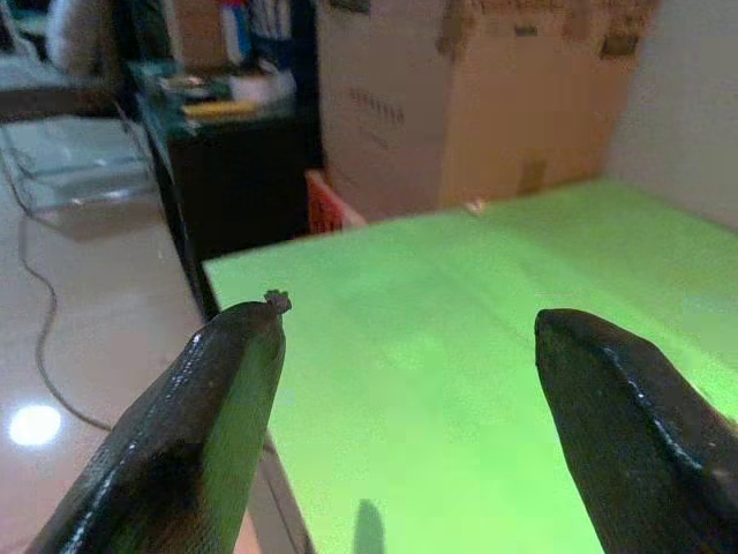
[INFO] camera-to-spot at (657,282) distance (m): 0.49
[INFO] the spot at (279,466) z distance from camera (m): 0.30
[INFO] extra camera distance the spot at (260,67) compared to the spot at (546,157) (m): 0.36
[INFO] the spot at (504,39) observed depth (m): 0.51
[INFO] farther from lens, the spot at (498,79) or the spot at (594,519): spot at (498,79)
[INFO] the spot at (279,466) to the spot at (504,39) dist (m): 0.48
